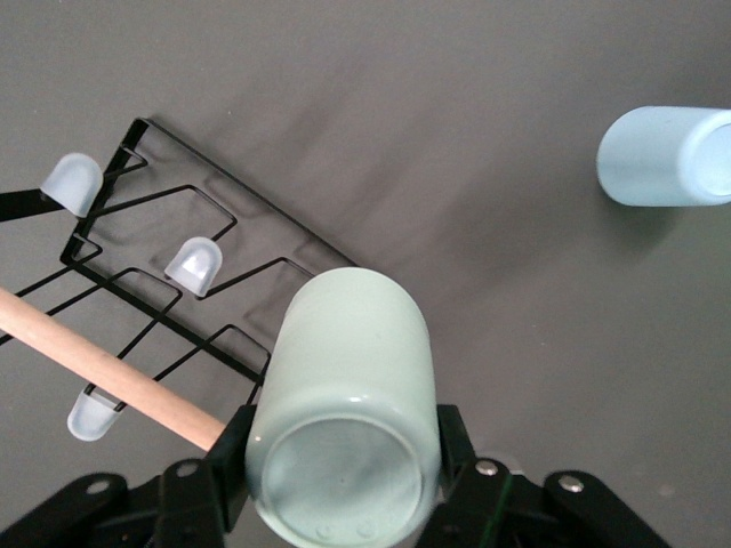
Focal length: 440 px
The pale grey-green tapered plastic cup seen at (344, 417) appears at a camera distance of 12.0 centimetres.
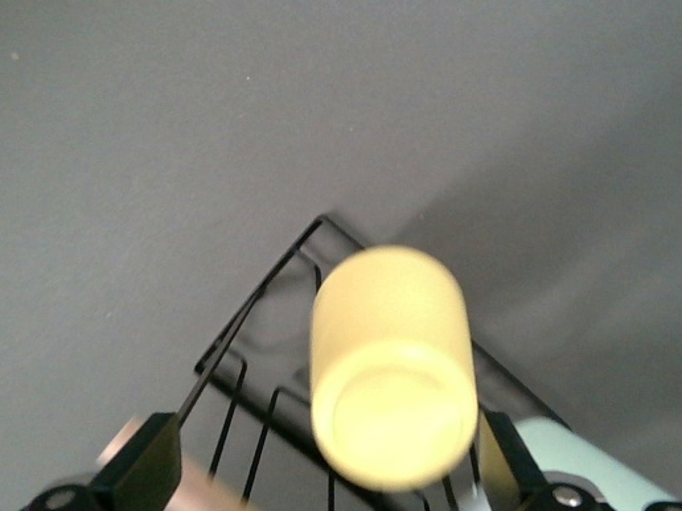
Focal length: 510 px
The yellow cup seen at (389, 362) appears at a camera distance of 16.8 centimetres.
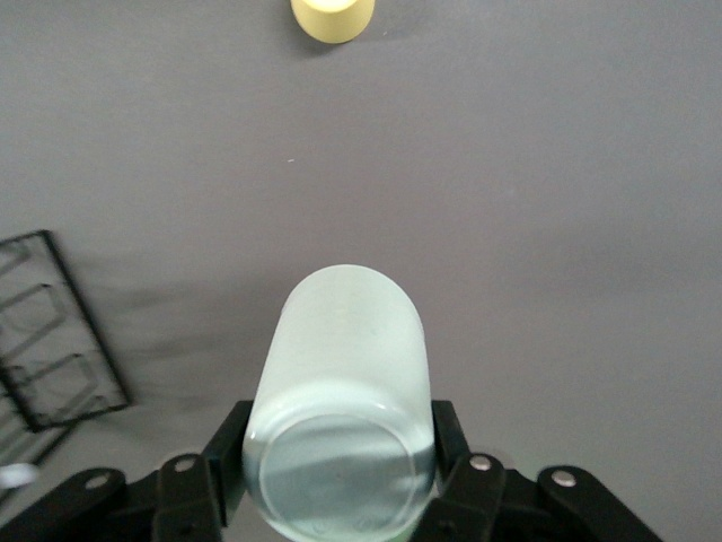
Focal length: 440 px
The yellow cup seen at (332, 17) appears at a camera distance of 34.0 centimetres.
